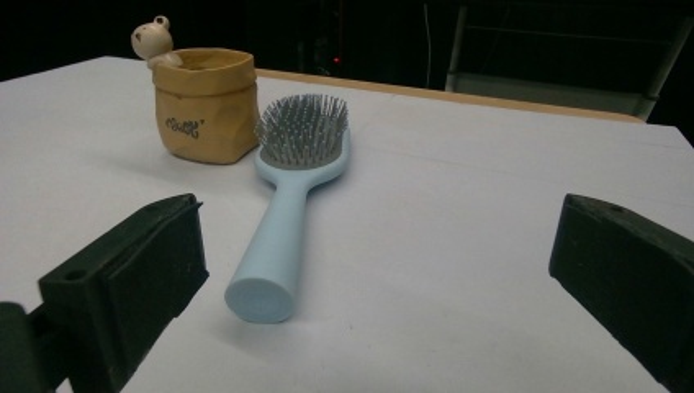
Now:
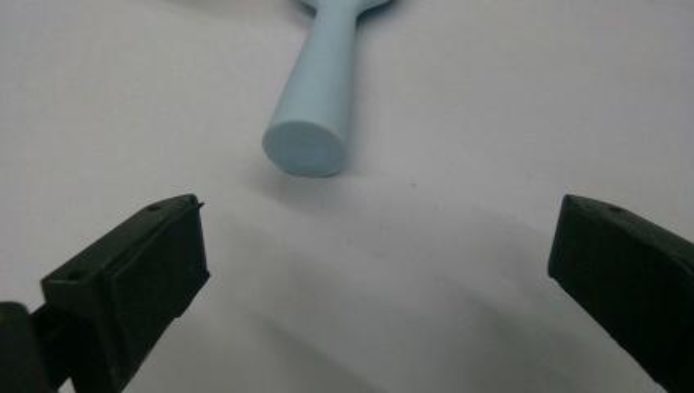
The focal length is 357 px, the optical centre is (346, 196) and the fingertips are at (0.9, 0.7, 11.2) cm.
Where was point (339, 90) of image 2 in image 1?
[290, 252]
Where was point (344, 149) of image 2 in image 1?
[292, 300]
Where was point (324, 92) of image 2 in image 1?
[278, 254]
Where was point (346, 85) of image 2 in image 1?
[296, 248]
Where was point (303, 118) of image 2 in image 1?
[260, 276]
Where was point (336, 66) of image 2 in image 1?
[288, 232]
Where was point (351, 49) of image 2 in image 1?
[301, 219]
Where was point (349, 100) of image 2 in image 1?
[298, 259]
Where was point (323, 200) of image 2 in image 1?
[273, 344]
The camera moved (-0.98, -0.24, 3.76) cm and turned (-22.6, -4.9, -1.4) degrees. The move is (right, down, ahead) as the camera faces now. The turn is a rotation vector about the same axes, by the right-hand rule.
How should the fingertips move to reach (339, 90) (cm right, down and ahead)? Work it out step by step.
Match in image 1: (290, 252)
Lens distortion: small
With the camera's turn undone = (290, 252) rotated by (22.6, 4.9, 1.4) degrees = (321, 108)
Disparity in x = 321 - 339 = -18 px
Pixels from centre = 321 - 346 = -25 px
Depth = (focal length * move right - pixels from centre * move ahead) / disparity = (357 * (-0.98) - (-25) * 3.76) / (-18) = (-349.86 - (-94)) / (-18) = -255.86 / (-18) = 14.2 cm
Right of the camera = (x - centre x) * depth / focal length = (339 - 346) * 14.2 / 357 = -0.3 cm
Down from the camera = (y - centre y) * depth / focal length = (90 - 196) * 14.2 / 357 = -4.2 cm
From the fingertips = (right, down, depth) - fingertips = (-0.3, -4.2, 14.2) - (0.9, 0.7, 11.2) = (-1.2, -4.9, 3.0) cm
Would the fingertips close on that exact spot? no
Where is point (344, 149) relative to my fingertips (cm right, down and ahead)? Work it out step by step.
Match in image 1: (292, 300)
Lens distortion: small
With the camera's turn undone = (292, 300) rotated by (22.6, 4.9, 1.4) degrees = (324, 155)
Disparity in x = 324 - 344 = -20 px
Pixels from centre = 324 - 346 = -22 px
Depth = (focal length * move right - pixels from centre * move ahead) / disparity = (357 * (-0.98) - (-22) * 3.76) / (-20) = (-349.86 - (-82.72)) / (-20) = -267.14 / (-20) = 13.4 cm
Right of the camera = (x - centre x) * depth / focal length = (344 - 346) * 13.4 / 357 = -0.1 cm
Down from the camera = (y - centre y) * depth / focal length = (149 - 196) * 13.4 / 357 = -1.8 cm
From the fingertips = (right, down, depth) - fingertips = (-0.1, -1.8, 13.4) - (0.9, 0.7, 11.2) = (-1.0, -2.5, 2.2) cm
Would the fingertips close on that exact spot? no
